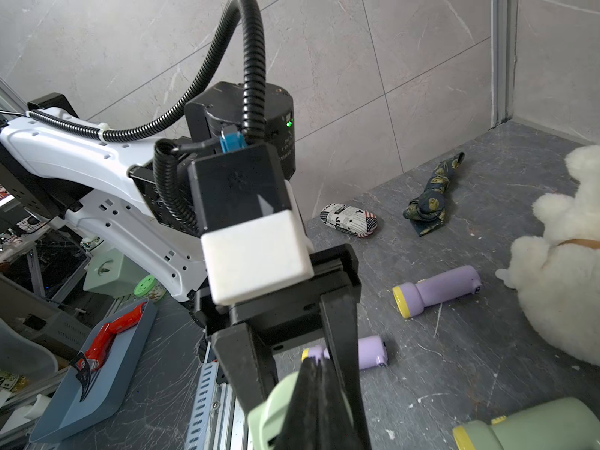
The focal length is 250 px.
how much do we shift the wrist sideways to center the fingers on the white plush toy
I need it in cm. 25.9 right
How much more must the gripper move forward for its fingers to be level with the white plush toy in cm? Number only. 13.5
